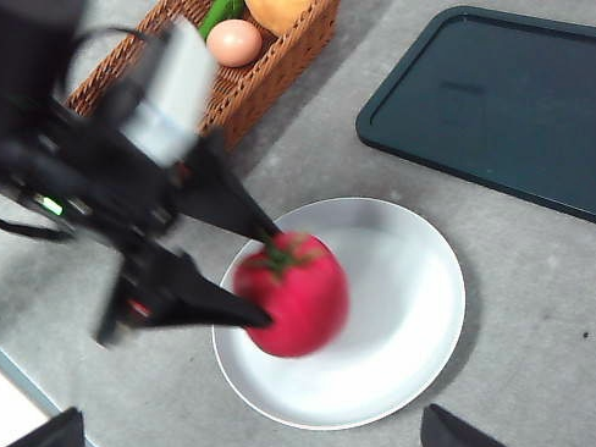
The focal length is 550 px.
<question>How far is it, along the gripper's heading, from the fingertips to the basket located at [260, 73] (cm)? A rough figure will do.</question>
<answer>41 cm</answer>
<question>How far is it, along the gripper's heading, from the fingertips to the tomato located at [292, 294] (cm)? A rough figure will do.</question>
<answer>19 cm</answer>
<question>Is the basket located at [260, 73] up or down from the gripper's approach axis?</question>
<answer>up</answer>
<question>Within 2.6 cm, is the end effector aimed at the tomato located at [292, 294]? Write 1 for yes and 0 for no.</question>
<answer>0</answer>
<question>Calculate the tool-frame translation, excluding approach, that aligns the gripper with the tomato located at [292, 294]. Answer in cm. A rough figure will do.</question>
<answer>right by 2 cm, down by 4 cm</answer>
